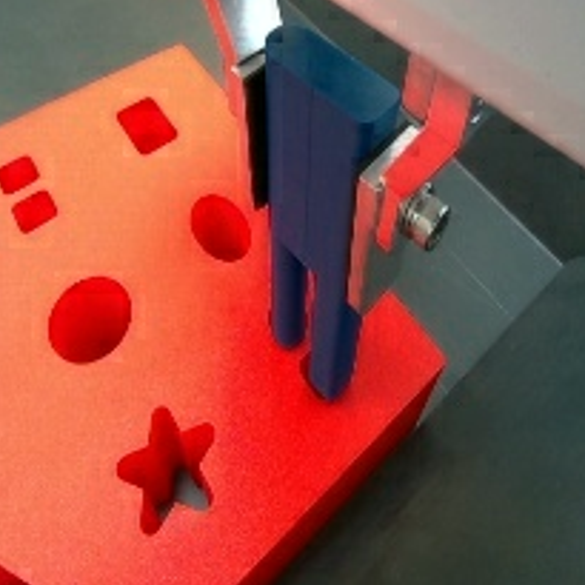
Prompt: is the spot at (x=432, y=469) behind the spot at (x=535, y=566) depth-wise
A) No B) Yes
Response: B)

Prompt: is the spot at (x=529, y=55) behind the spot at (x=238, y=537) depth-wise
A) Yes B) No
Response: B)

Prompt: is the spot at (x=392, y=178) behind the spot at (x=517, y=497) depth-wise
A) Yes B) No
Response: B)

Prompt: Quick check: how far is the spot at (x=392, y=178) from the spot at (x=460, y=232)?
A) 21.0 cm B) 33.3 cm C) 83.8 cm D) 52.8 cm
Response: A)

